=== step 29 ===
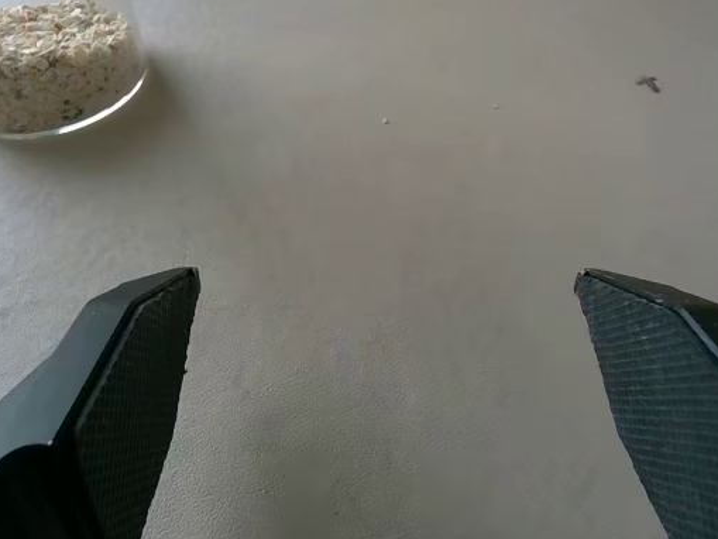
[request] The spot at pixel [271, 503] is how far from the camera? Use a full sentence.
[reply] Seen from the camera, the spot at pixel [271, 503] lies at a depth of 11.0 centimeters.
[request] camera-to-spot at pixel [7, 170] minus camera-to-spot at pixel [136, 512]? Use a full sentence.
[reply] From the camera, the spot at pixel [7, 170] is more distant than the spot at pixel [136, 512] by 9.0 centimeters.
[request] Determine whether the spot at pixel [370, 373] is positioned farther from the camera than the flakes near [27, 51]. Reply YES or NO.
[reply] NO.
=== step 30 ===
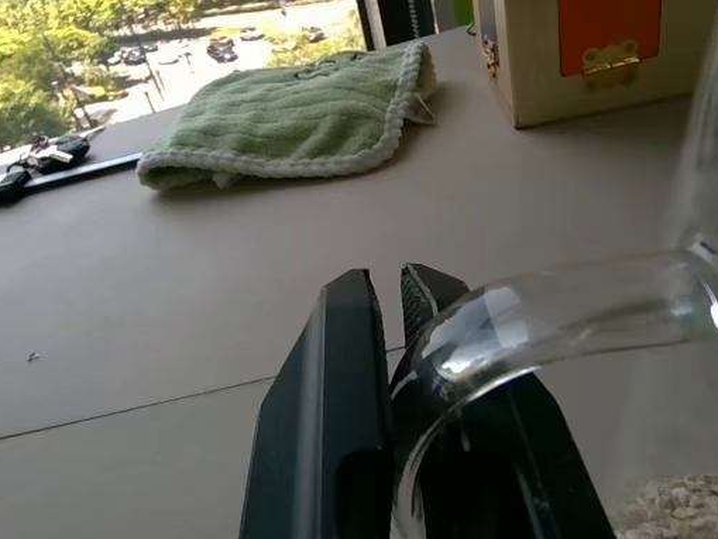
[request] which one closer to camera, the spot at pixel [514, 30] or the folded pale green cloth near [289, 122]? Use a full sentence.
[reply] Measured from the camera, the closer of the spot at pixel [514, 30] and the folded pale green cloth near [289, 122] is the spot at pixel [514, 30].
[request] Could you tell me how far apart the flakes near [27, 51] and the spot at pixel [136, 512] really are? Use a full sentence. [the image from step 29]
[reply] The vector from the flakes near [27, 51] to the spot at pixel [136, 512] has a length of 14.3 centimeters.
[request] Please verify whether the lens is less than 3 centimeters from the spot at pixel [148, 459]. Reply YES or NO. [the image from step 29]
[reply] NO.
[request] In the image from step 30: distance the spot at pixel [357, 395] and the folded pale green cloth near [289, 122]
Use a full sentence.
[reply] The direct distance between the spot at pixel [357, 395] and the folded pale green cloth near [289, 122] works out to 33.6 centimeters.
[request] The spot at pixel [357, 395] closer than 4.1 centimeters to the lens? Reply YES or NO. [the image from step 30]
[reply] NO.
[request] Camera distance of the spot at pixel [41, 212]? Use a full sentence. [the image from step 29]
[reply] Along the camera's viewing axis, the spot at pixel [41, 212] is 15.2 centimeters out.
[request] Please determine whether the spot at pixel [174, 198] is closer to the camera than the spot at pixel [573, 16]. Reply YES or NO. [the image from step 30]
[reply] NO.
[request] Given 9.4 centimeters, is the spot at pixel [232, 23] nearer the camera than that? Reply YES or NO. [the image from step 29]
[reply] NO.
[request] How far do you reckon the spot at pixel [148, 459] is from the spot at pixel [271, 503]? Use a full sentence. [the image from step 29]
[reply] From the spot at pixel [148, 459] to the spot at pixel [271, 503] it is 4.0 centimeters.
